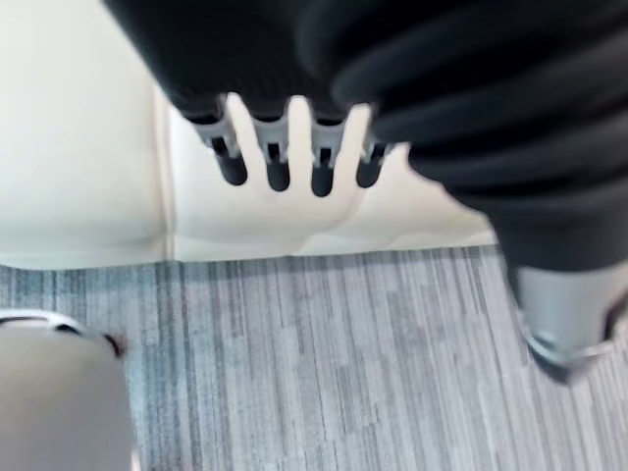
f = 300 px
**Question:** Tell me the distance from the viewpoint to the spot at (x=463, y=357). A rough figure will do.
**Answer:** That's 83 cm.

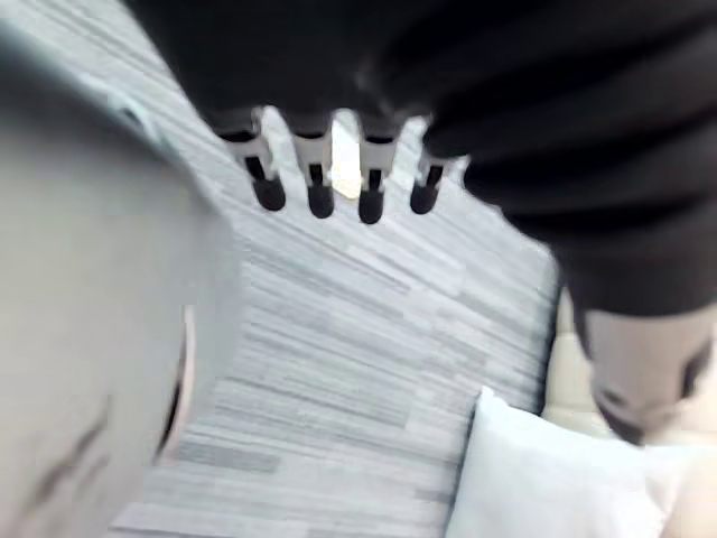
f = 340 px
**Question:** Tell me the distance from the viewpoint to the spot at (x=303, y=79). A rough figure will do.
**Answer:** That's 7 cm.

